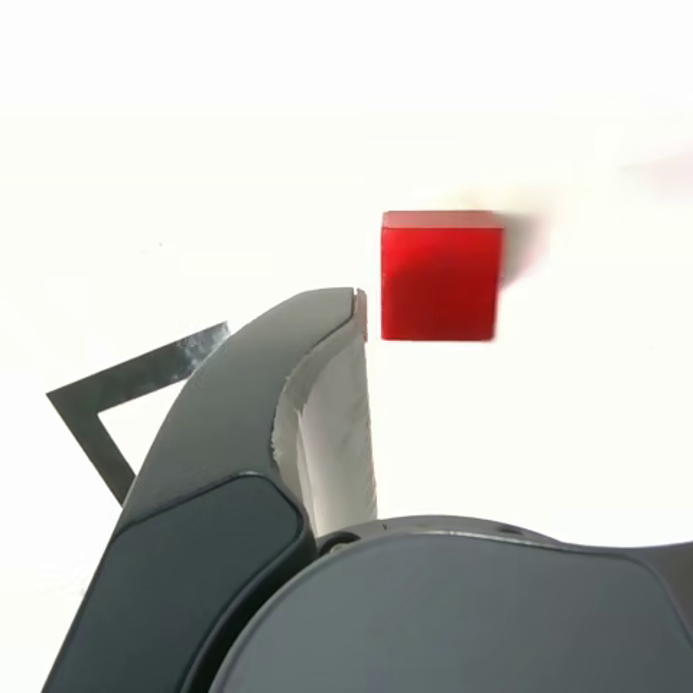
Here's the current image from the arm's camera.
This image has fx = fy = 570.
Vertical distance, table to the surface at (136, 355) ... 0.00 metres
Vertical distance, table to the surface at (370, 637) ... 0.18 metres
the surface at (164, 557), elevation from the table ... 0.17 metres
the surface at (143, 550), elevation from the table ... 0.17 metres
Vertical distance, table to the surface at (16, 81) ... 0.00 metres
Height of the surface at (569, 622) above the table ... 0.18 metres
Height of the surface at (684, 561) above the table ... 0.18 metres
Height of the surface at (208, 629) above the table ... 0.18 metres
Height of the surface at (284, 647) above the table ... 0.19 metres
